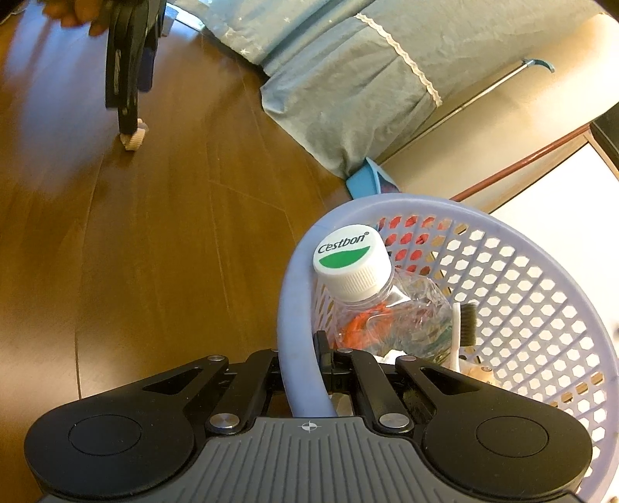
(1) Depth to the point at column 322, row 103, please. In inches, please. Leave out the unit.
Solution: 25.8
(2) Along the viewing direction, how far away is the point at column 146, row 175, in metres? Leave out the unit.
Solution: 0.277
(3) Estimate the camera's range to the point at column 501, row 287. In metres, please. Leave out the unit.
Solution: 0.207
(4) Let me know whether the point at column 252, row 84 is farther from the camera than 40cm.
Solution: Yes.
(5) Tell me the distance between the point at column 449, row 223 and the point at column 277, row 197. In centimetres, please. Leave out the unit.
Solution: 32.6
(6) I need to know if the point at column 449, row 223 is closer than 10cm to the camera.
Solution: No.
